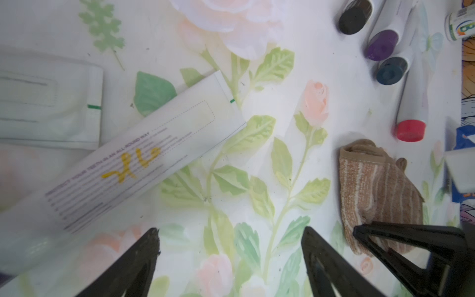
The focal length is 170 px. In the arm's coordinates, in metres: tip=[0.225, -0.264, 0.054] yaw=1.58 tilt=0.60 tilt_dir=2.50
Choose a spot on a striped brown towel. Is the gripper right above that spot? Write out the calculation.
Striped brown towel: at (380, 196)
Spot straight below the gripper: (212, 209)
Gap right in the image: about 0.200 m
Gap up in the image: about -0.008 m, after correcting for the viewing angle (in raw pixels, the point is above the landing spot)
Image right, in the arm's axes = (cos(yaw), sin(yaw)) = (cos(1.58), sin(1.58)) = (-0.009, 1.000)
Image up, in the arm's axes = (-sin(yaw), cos(yaw)) = (-1.000, -0.009)
Move = gap right * image right + gap up * image up = 0.200 * (-0.009, 1.000) + (-0.008) * (-1.000, -0.009) = (0.006, 0.200) m
Goal = tip + move = (0.225, -0.264) + (0.006, 0.200) = (0.231, -0.064) m
Distance to move = sqrt(0.006^2 + 0.200^2) = 0.200 m
Lined up (within 0.02 m)? 0.200 >= 0.02, so no
